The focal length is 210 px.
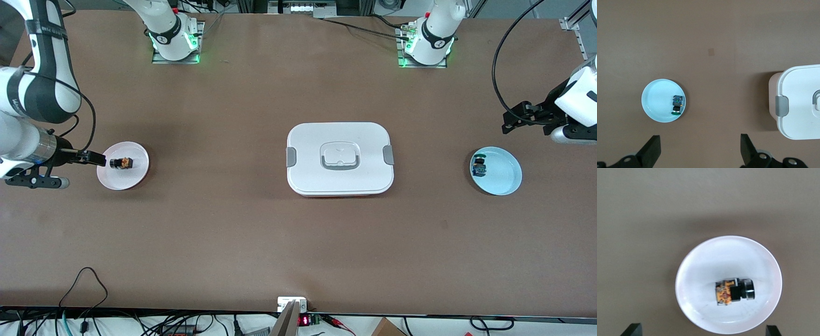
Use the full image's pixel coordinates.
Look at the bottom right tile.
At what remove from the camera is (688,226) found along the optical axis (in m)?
0.36

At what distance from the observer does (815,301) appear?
39.0cm

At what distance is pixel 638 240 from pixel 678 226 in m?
0.07

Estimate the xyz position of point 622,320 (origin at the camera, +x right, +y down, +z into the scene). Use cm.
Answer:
(-16.0, 12.6, 39.8)

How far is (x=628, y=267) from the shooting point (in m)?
0.37

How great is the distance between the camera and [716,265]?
371mm

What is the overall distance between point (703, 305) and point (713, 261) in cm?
8.6

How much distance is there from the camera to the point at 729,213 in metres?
0.35

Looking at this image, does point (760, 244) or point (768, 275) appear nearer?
point (760, 244)

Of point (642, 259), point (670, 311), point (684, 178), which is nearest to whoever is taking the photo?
point (684, 178)

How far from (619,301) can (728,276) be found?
0.665 feet

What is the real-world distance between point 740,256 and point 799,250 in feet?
0.35

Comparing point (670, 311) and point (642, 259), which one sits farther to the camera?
point (670, 311)

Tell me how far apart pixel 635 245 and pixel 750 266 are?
0.20m

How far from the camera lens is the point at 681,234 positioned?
1.178 ft

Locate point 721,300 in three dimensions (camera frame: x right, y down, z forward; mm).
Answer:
(22, 82, 357)

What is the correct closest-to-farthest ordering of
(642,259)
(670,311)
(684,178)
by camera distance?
(684,178), (642,259), (670,311)

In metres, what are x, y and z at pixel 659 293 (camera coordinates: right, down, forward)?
(-0.089, 0.076, 0.386)

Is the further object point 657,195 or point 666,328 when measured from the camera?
point 666,328

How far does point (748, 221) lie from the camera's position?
0.35m

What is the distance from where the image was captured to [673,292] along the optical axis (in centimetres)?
38.5

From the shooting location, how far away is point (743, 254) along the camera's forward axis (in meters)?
0.36

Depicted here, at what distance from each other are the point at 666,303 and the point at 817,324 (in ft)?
0.97
